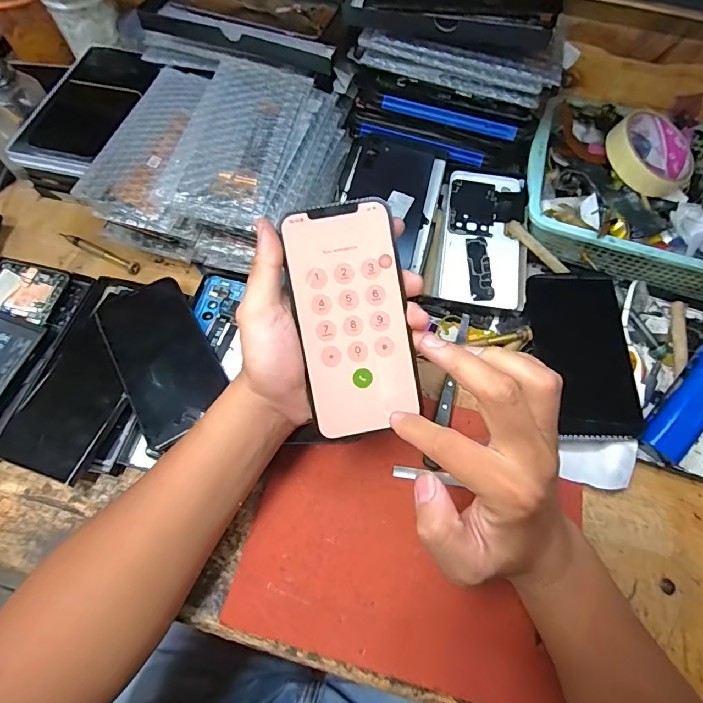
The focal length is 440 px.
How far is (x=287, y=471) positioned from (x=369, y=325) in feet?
0.498

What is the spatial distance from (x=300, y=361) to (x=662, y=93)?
46.0 cm

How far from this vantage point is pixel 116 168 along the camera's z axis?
0.374 meters

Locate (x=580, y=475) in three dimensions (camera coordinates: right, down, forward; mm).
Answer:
(190, 102, 366)

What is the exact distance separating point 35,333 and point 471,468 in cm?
39.2

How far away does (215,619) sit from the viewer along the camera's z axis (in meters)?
0.331

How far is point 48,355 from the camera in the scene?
1.298 feet

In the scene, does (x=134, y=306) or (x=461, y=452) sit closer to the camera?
(x=461, y=452)

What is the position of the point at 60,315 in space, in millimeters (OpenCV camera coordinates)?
(-272, -35, 414)

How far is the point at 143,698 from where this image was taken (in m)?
0.449

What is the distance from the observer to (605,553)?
35.3 centimetres

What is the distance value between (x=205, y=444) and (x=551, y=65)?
0.428 metres

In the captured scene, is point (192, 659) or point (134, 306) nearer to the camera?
point (134, 306)

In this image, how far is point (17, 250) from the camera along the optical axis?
1.487ft

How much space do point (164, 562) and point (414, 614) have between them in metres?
0.181

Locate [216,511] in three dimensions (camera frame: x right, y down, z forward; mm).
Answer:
(-90, 106, 302)

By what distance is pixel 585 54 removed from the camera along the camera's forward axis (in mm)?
415

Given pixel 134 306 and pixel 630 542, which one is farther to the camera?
pixel 134 306

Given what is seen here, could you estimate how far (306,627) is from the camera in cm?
32.8

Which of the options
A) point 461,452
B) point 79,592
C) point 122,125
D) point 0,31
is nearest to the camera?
point 461,452

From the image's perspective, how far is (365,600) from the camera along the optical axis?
1.096 ft

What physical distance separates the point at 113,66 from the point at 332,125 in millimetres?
324

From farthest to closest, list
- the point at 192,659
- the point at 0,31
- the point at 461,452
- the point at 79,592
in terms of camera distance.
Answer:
the point at 0,31 > the point at 192,659 > the point at 79,592 > the point at 461,452
